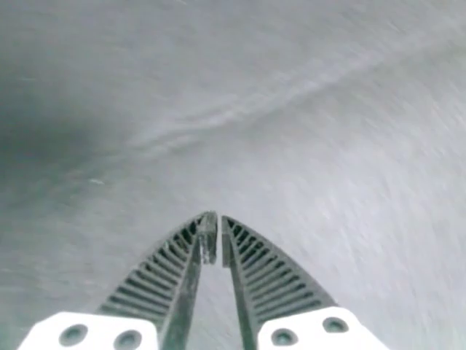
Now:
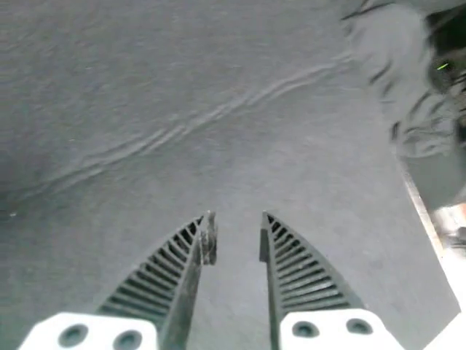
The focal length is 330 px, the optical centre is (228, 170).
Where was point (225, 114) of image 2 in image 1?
[357, 80]
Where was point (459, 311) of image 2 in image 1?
out of view
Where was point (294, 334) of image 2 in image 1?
on the gripper
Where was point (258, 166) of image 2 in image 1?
[384, 152]
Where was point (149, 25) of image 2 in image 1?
out of view
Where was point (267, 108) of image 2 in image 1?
[412, 76]
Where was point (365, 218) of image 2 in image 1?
out of view
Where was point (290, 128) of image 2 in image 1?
[435, 107]
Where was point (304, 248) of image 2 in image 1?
on the gripper
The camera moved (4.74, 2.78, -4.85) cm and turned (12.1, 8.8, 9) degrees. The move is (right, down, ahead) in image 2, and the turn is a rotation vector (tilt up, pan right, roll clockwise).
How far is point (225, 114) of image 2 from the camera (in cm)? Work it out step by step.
Match in image 1: (357, 80)
Lens distortion: small
Corrected for the turn = (357, 80) rotated by (-12.1, -8.8, -9) degrees = (289, 140)
Shift in x = 289 - 225 = 64 px
Pixels from centre = 289 - 228 = 61 px
Depth = (focal length * move right - pixels from centre * move ahead) / shift = (330 * 4.74 - 61 * (-4.85)) / 64 = (1564.2 - (-295.85)) / 64 = 1860.05 / 64 = 29.1 cm
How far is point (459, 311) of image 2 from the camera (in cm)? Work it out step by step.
Match in image 1: out of view, so can't triangulate
Estimated depth: about 36.2 cm
